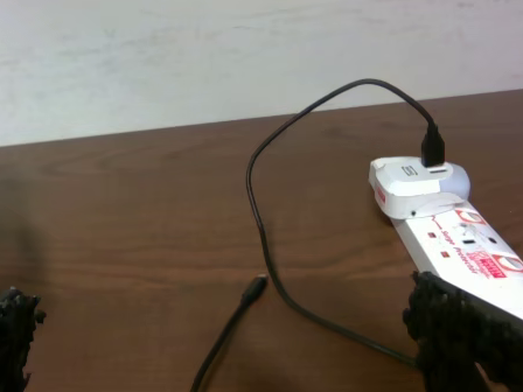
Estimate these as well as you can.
(1) In this wrist-cam shot, is the white adapter located at 458,250 on the left or the right side of the fingers?
Solution: Right.
(2) What is the remaining forward travel for the fingers to reach the white adapter located at 458,250?
Solution: 164 millimeters.
